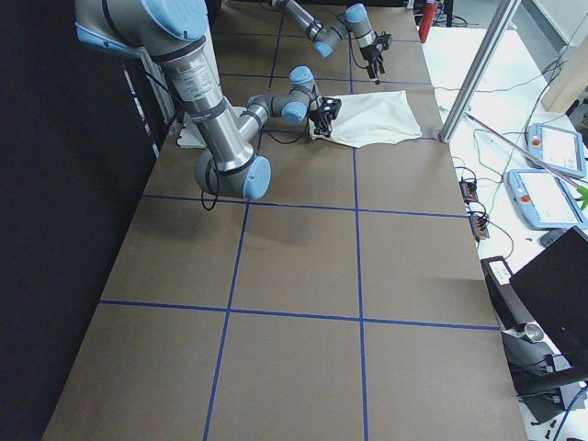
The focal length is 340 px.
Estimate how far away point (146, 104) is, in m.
1.36
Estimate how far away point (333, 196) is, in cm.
126.8
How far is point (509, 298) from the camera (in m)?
1.08
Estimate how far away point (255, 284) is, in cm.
106.7
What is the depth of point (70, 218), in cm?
93.8
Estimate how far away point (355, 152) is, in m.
1.41
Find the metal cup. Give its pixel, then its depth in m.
(535, 332), 1.062 m
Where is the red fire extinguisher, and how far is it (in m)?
(429, 16), 1.965 m
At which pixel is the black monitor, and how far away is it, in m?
(555, 283), 0.861 m
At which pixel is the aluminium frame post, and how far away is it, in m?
(473, 79), 1.194 m
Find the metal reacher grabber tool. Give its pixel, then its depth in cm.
(582, 197), 132.9 cm
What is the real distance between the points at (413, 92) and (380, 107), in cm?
23.9
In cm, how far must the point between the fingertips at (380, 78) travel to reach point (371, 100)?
10.1
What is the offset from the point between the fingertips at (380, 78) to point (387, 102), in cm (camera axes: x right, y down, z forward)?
3.2, 10.5, 1.1
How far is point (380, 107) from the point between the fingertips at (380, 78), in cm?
13.5
